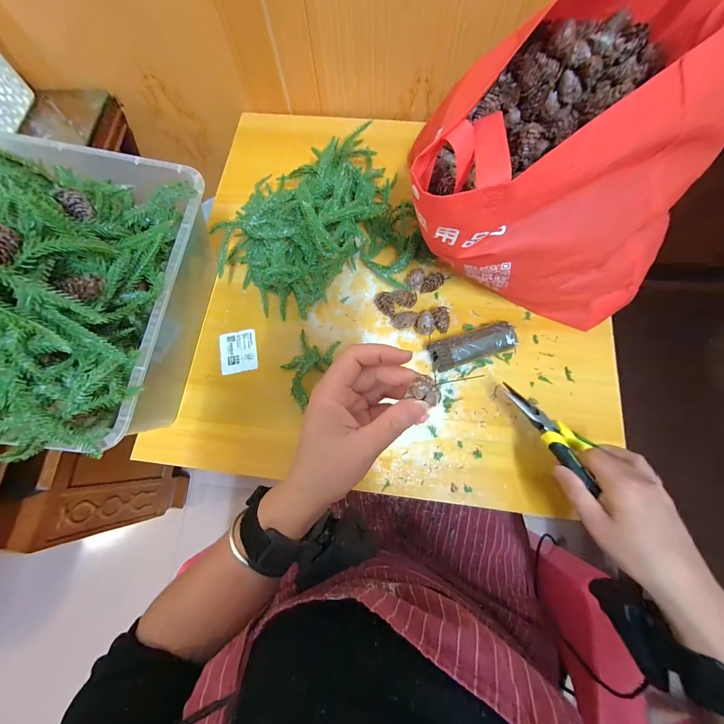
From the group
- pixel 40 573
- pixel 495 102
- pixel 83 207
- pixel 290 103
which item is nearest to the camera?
pixel 83 207

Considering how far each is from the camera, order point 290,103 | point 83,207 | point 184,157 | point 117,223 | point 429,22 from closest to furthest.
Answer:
point 83,207 < point 117,223 < point 429,22 < point 290,103 < point 184,157

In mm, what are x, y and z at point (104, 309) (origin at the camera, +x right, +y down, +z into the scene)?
(-227, -46, 268)

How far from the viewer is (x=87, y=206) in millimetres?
272

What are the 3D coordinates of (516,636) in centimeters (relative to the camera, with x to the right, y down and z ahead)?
(17.3, 30.8, 34.2)

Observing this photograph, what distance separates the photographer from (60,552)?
0.96 meters

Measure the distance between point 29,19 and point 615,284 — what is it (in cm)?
93.9

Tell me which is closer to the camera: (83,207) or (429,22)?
(83,207)

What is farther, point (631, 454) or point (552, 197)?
point (631, 454)

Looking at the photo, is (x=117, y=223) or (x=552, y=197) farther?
(x=117, y=223)

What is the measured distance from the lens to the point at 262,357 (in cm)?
41.3

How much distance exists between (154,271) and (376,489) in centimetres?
32.9

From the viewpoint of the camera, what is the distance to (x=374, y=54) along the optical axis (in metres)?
0.46

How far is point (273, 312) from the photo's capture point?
1.390 feet

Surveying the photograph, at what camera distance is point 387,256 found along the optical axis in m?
0.45

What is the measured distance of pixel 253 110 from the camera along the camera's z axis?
1.775ft

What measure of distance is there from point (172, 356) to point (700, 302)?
0.89 meters

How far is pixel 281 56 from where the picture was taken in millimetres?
472

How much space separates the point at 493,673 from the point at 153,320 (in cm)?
36.4

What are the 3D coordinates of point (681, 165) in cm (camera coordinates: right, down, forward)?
(30.3, -18.7, 28.9)

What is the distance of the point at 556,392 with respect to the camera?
38.8 cm

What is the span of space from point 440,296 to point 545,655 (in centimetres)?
43.7

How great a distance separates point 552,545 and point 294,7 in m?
0.86
